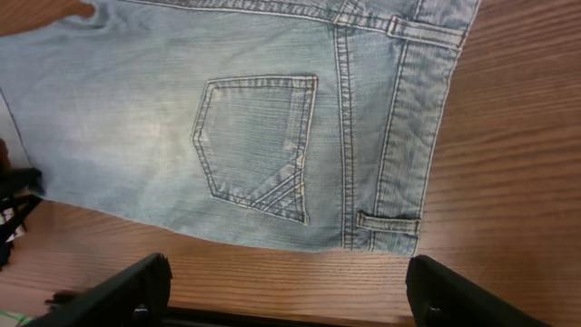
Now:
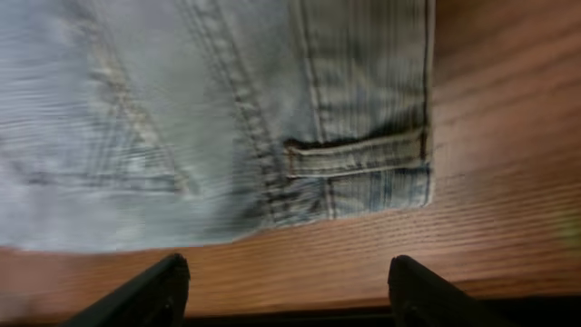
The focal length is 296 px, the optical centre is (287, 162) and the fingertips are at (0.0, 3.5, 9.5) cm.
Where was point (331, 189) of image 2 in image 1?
[374, 236]
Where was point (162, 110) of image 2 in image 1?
[312, 183]
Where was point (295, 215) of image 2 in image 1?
[354, 244]
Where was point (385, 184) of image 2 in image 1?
[398, 239]
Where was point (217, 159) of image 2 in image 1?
[325, 210]
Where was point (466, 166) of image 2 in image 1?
[435, 245]
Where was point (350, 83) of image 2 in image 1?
[393, 194]
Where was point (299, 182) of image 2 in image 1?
[360, 229]
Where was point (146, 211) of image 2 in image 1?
[274, 226]
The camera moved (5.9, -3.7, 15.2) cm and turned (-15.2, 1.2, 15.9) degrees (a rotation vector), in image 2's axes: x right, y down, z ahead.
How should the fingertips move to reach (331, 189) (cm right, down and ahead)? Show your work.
Same point in image 1: (374, 236)
Lens distortion: small
Corrected for the turn = (374, 236) rotated by (15.2, -1.2, -15.9) degrees = (372, 132)
Disparity in y = 132 − 189 = -57 px
Pixels from centre = 132 − 162 = -30 px
Depth = (focal length × move down − pixels from centre × move ahead) / disparity = (296 × (-3.7) − (-30) × 15.2) / (-57) = (-1095.2 − (-456)) / (-57) = -639.2 / (-57) = 11.2 cm
Right of the camera = (x − centre x) × depth / focal length = (331 − 287) × 11.2 / 296 = 1.7 cm
Down from the camera = (y − centre y) × depth / focal length = (189 − 162) × 11.2 / 296 = 1.0 cm
From the fingertips = (right, down, depth) − fingertips = (1.7, 1.0, 11.2) − (0.0, 3.5, 9.5) = (1.7, -2.5, 1.7) cm
Is that point where the fingertips would close? no
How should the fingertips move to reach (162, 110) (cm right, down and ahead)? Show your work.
Same point in image 1: (312, 183)
Lens distortion: small
Corrected for the turn = (312, 183) rotated by (15.2, -1.2, -15.9) degrees = (300, 98)
Disparity in x = 300 − 162 = 138 px
Pixels from centre = 300 − 287 = 13 px
Depth = (focal length × move right − pixels from centre × move ahead) / disparity = (296 × 5.9 − 13 × 15.2) / 138 = (1746.4 − 197.6) / 138 = 1548.8 / 138 = 11.2 cm
Right of the camera = (x − centre x) × depth / focal length = (162 − 287) × 11.2 / 296 = -4.7 cm
Down from the camera = (y − centre y) × depth / focal length = (110 − 162) × 11.2 / 296 = -2.0 cm
From the fingertips = (right, down, depth) − fingertips = (-4.7, -2.0, 11.2) − (0.0, 3.5, 9.5) = (-4.7, -5.5, 1.7) cm
Is that point where the fingertips would close? no
